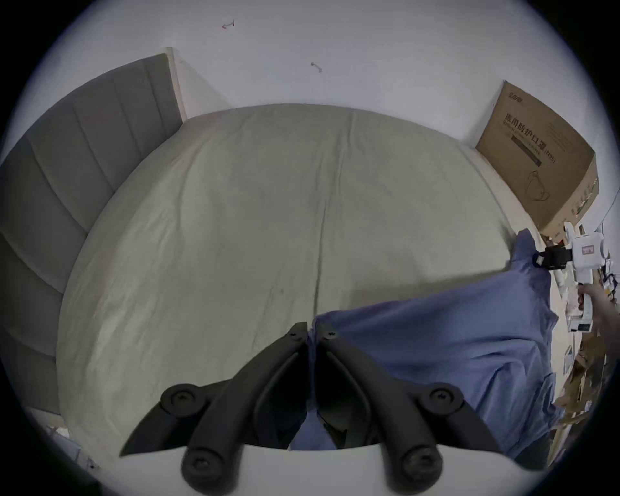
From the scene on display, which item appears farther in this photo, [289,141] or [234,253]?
[289,141]

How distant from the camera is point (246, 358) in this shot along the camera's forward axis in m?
0.155

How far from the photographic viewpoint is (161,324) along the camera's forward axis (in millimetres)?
160

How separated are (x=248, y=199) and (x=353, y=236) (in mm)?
167

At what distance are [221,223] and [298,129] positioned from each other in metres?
0.347

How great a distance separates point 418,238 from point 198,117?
35.63 inches

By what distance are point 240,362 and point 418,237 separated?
0.282 m

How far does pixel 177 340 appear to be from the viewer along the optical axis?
154 millimetres

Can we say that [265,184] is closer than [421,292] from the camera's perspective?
No

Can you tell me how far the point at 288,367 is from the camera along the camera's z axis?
68mm

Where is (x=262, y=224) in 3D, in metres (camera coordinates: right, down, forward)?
(-0.065, -0.034, 0.243)

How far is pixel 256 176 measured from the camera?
0.301 metres

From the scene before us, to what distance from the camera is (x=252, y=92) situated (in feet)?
1.801

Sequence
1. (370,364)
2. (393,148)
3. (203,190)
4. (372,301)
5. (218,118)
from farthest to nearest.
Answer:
(218,118)
(393,148)
(203,190)
(372,301)
(370,364)

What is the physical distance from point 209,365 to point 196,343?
0.028 m

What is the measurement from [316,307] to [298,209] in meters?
0.141

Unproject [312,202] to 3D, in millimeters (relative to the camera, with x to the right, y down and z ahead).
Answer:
(4, -69, 269)

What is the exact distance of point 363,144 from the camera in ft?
1.293

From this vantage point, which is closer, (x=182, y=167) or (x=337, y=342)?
(x=337, y=342)

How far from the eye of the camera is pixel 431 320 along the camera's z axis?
0.168 m

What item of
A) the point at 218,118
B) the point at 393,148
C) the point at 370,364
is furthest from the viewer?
the point at 218,118

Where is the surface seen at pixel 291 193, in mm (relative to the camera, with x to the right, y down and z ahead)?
(-29, -86, 278)

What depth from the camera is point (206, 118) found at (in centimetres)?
52.9
